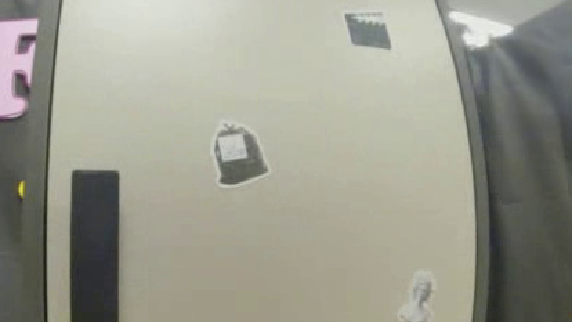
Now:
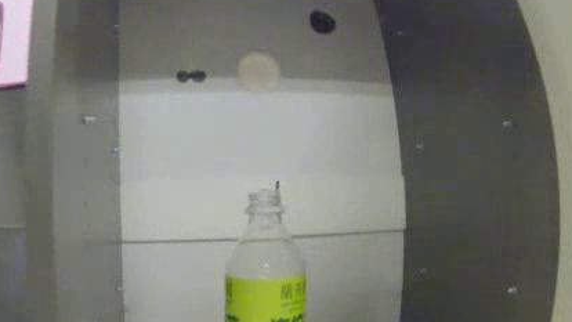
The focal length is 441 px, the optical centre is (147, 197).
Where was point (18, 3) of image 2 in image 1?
out of view
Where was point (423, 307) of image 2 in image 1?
out of view
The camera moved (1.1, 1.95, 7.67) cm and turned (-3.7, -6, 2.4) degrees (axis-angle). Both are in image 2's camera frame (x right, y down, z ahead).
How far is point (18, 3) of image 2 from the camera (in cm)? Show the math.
Match in image 1: out of view, so can't triangulate
Estimated depth ≈ 93.1 cm
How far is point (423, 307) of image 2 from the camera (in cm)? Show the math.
Match in image 1: out of view, so can't triangulate
Estimated depth ≈ 42.4 cm
